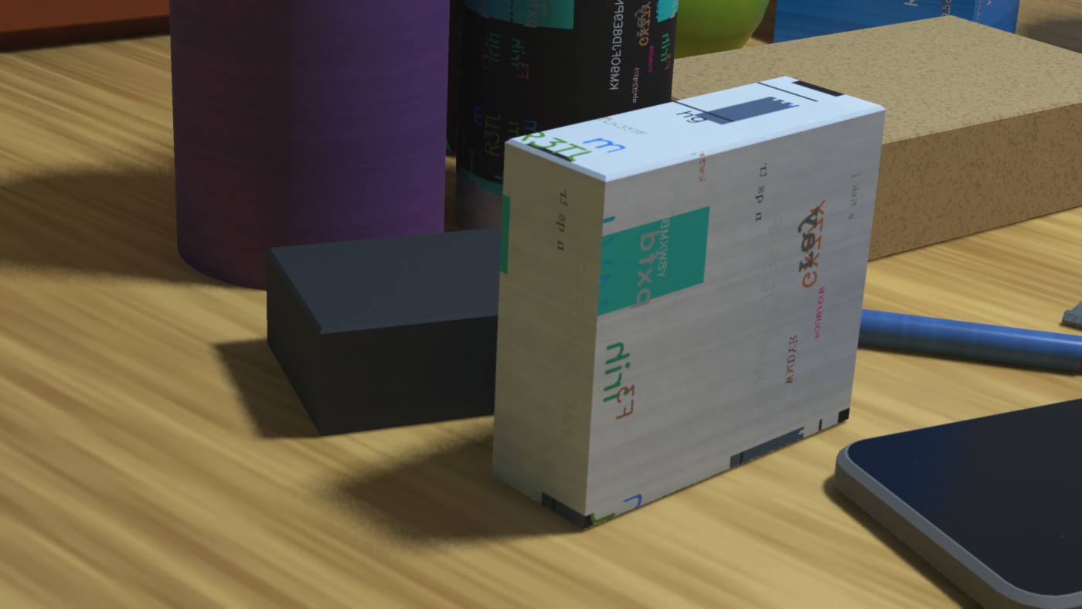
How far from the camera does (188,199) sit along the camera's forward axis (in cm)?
47.0

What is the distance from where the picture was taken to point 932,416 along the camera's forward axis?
415mm

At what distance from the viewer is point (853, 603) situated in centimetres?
34.1

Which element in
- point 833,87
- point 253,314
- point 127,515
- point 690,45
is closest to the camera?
point 127,515

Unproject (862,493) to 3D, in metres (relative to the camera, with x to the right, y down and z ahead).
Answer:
(0.064, 0.038, 0.370)

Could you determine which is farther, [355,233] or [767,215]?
[355,233]

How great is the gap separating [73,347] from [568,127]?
0.460 feet

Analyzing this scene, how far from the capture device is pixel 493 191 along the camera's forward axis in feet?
1.622

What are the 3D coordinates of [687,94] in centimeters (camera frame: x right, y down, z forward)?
(4.1, -5.9, 52.0)

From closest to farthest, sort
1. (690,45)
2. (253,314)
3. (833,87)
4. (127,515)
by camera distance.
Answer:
(127,515) < (253,314) < (833,87) < (690,45)

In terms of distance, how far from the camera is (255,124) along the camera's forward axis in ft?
1.472

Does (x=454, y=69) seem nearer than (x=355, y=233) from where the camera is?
No

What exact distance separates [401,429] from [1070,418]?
143 mm

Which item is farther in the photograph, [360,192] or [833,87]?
[833,87]

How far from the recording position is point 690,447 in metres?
0.375

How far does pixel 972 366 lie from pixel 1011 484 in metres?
0.076

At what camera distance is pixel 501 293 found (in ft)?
1.189

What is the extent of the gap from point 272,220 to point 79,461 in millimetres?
99

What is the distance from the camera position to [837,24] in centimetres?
69.5

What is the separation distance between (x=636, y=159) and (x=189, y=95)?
157 millimetres

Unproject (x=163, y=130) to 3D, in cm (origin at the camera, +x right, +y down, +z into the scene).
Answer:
(-11.8, -5.4, 58.0)

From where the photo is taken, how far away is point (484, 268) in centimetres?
41.8

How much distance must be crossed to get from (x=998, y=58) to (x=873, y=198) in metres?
0.203
